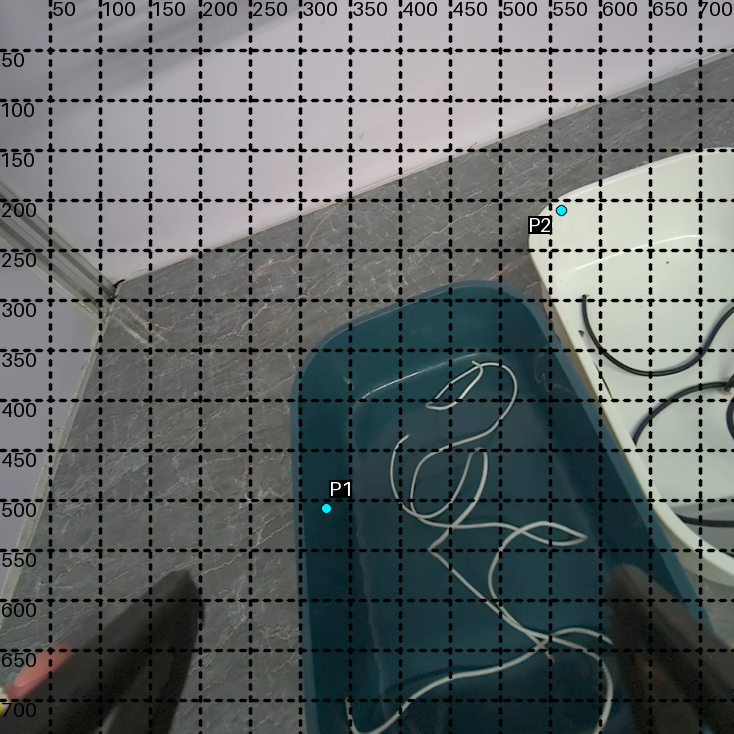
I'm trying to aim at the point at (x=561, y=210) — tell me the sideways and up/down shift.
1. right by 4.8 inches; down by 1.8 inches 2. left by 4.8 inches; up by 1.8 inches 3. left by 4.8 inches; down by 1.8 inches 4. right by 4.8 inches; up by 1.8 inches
4
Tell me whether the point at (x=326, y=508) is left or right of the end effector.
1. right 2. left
2
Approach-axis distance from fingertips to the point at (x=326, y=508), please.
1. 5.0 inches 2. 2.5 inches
1
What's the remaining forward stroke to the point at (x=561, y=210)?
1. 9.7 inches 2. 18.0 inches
1
